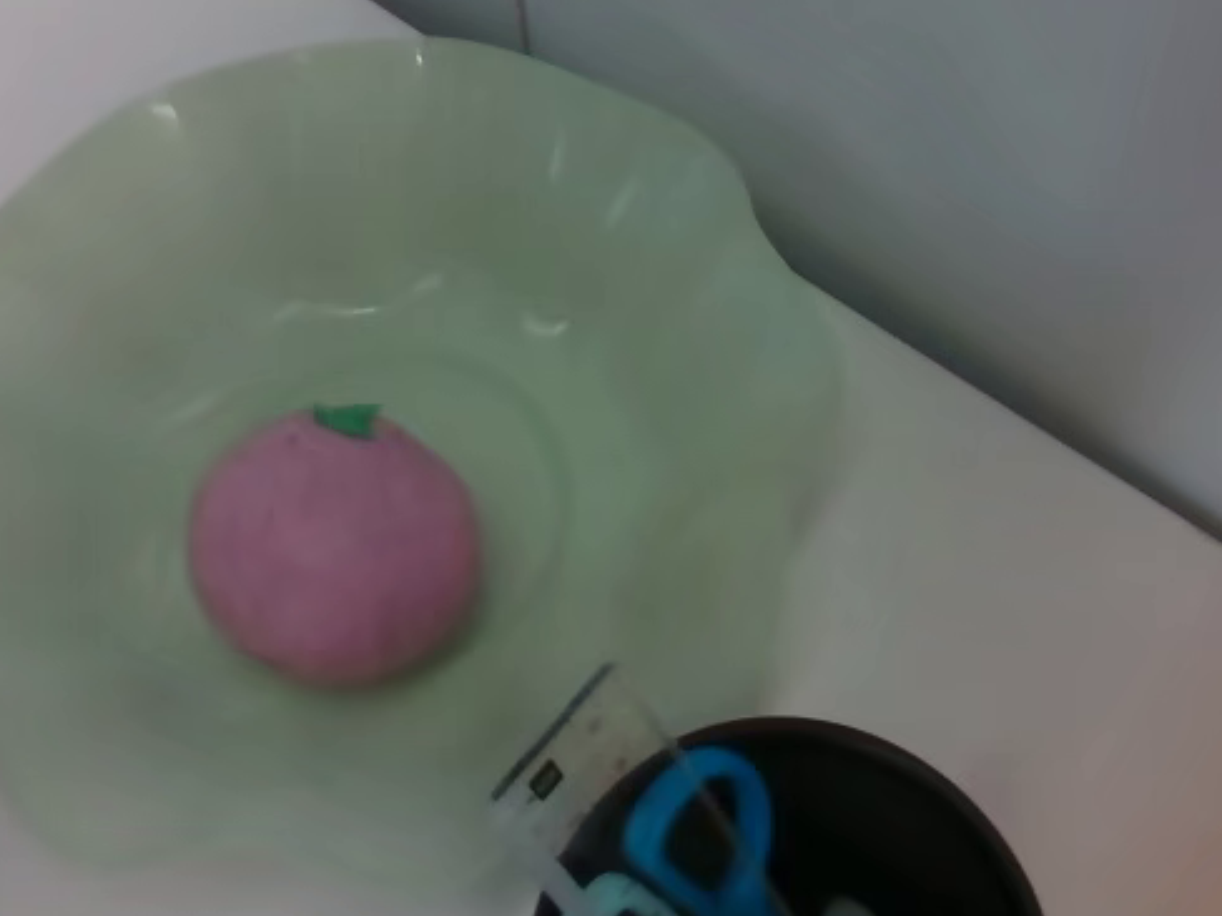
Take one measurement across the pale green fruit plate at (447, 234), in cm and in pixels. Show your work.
Physical size ≈ 20.2 cm
Edges: (321, 861), (381, 45)
Size in pixels = √((381 - 321)² + (861 - 45)²) = 818 px
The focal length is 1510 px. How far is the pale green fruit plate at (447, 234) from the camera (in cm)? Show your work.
Distance from the camera = focal length × physical size / size in pixels = 1510 × 20.2 / 818 = 37.3 cm
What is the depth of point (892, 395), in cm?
40.4
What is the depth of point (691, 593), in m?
0.359
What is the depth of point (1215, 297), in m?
0.337
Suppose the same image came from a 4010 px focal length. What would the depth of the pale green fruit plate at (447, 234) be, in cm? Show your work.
Distance from the camera = focal length × physical size / size in pixels = 4010 × 20.2 / 818 = 99.0 cm
